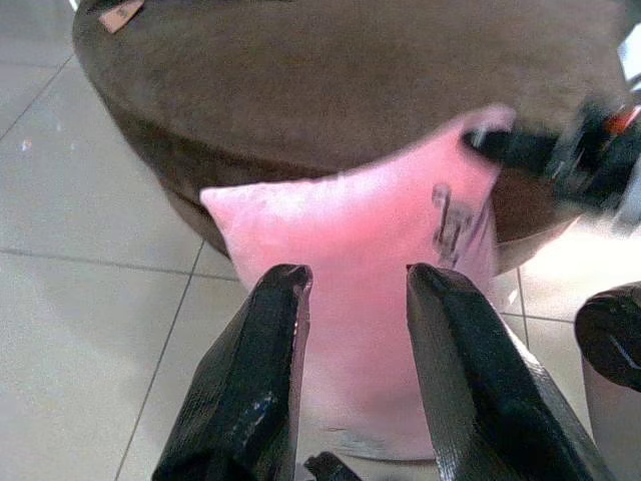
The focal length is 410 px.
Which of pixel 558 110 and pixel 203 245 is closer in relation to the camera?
pixel 558 110

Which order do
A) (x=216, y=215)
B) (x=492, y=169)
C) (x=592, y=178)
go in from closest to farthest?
1. (x=592, y=178)
2. (x=492, y=169)
3. (x=216, y=215)

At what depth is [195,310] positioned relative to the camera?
2.220 ft

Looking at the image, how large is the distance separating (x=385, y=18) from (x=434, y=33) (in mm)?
50

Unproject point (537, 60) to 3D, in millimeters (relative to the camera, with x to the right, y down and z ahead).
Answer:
(197, -169, 377)

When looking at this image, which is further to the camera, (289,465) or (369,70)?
(369,70)

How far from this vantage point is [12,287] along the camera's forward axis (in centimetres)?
70.2

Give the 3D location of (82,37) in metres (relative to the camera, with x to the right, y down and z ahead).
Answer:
(-0.276, -0.231, 0.457)

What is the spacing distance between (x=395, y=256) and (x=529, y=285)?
49.1 centimetres

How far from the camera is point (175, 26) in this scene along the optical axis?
1.344 ft

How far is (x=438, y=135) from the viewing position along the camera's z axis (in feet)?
1.111

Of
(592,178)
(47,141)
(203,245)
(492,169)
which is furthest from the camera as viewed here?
(47,141)

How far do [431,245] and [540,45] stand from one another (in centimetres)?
23.2

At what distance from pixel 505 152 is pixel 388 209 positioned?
94mm

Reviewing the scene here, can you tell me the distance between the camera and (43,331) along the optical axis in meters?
0.656

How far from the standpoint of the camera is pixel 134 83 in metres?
0.404

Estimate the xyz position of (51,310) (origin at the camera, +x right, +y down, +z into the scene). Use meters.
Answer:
(-0.459, 0.115, 0.677)

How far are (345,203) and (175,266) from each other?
1.591 feet

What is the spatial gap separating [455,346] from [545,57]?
0.409m

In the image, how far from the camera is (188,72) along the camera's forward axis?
385 millimetres

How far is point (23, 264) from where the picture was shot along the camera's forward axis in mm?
728

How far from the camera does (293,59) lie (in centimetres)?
37.5

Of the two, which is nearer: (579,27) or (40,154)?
(579,27)
